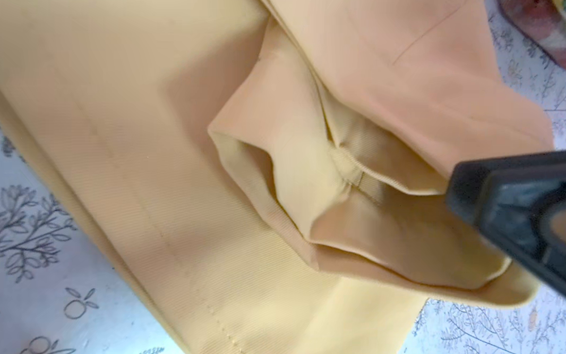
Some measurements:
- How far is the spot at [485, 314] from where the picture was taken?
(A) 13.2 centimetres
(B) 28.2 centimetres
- (B) 28.2 centimetres
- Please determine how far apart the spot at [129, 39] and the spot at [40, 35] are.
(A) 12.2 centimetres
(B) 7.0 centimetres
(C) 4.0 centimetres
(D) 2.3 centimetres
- (D) 2.3 centimetres
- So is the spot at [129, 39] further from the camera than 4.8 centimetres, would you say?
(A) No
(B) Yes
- (B) Yes
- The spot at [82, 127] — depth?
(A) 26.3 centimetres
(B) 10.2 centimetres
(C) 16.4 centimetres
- (B) 10.2 centimetres
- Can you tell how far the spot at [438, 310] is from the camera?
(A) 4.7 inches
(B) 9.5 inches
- (B) 9.5 inches
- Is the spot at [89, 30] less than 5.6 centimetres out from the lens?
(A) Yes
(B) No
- (B) No
